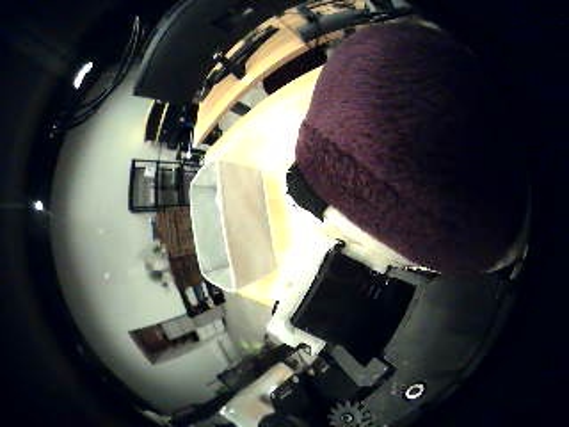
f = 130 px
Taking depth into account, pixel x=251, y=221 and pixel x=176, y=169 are 2722 millimeters apart.
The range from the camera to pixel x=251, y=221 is 347 millimeters.
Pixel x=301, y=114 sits 328 millimeters from the camera.
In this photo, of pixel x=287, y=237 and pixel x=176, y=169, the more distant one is pixel x=176, y=169.
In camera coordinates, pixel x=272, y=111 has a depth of 388 millimeters.
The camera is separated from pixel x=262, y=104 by 415 millimeters.
